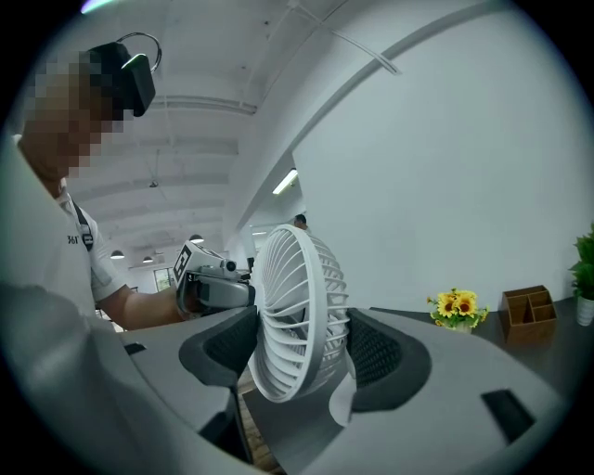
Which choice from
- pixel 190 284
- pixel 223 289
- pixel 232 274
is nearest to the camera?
pixel 223 289

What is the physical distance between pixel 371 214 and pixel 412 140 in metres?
0.424

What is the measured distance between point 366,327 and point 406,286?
745 millimetres

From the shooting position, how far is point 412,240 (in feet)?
1.826

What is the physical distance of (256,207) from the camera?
2458 mm

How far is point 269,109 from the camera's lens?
4.374 feet

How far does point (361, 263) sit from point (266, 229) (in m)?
4.220

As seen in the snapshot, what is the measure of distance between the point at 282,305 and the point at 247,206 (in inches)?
99.01

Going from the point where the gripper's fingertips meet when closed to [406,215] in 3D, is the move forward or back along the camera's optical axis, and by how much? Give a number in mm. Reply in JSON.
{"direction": "forward", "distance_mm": 460}

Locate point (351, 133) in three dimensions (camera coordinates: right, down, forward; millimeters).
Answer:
(289, -633, 704)

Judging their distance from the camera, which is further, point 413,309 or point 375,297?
point 375,297

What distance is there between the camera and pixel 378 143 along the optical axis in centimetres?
59.8

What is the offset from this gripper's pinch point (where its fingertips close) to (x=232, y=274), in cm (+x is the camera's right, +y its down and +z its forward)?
(-12.1, 1.2, 12.7)

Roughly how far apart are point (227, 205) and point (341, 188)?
4069 millimetres

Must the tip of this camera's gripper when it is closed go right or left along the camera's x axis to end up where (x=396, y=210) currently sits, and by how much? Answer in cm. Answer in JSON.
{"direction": "right", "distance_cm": 45.9}

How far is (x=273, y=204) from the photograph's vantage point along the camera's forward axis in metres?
4.527

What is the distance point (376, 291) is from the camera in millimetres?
737

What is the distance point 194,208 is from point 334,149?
187.02 inches

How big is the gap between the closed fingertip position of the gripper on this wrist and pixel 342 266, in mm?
879

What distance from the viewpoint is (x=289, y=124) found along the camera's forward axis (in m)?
1.086

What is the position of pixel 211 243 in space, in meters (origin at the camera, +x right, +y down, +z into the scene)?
(-3.741, 0.225, 5.102)

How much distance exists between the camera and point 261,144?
5.234ft

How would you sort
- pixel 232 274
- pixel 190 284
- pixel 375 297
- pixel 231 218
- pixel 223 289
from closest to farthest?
pixel 223 289, pixel 190 284, pixel 232 274, pixel 375 297, pixel 231 218

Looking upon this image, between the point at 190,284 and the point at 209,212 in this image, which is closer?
the point at 190,284

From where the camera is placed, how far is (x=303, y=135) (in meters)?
1.027

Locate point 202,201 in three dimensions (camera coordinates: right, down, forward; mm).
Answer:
(-3230, -1168, 3877)

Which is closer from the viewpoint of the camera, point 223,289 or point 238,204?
point 223,289
